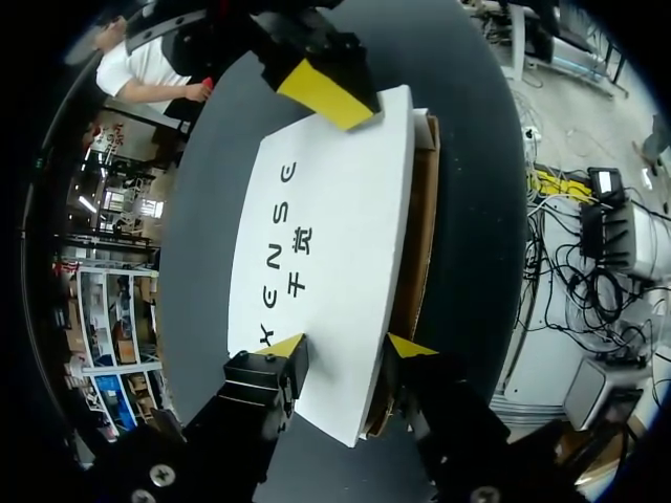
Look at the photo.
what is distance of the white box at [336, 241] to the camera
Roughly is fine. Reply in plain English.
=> About 11 cm.
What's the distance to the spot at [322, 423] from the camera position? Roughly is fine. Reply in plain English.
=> 11 cm, roughly.
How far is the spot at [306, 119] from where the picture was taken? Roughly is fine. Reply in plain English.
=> Somewhere near 14 cm.
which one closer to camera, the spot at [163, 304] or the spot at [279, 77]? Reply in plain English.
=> The spot at [279, 77] is nearer.
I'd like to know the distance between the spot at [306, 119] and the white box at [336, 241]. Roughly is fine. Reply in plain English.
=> ~10 cm
